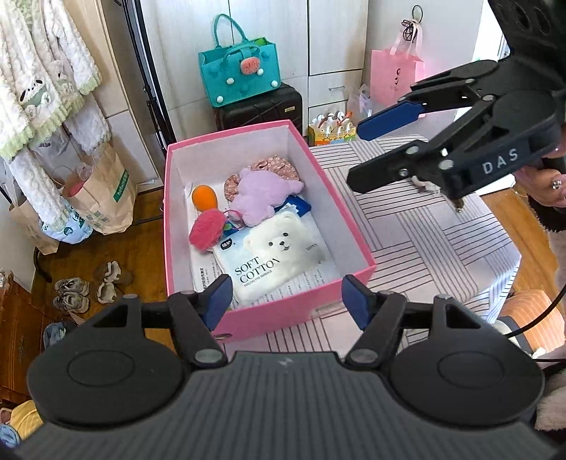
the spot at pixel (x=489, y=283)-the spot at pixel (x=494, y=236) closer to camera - the spot at pixel (x=489, y=283)
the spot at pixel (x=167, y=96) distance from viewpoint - 95.4 cm
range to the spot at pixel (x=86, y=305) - 92.5 cm
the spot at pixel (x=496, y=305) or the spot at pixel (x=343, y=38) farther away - the spot at pixel (x=343, y=38)
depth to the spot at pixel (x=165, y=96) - 94.9 cm
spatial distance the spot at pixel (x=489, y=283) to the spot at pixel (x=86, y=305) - 142.9 cm
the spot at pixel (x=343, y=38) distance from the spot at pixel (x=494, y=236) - 114.3 cm
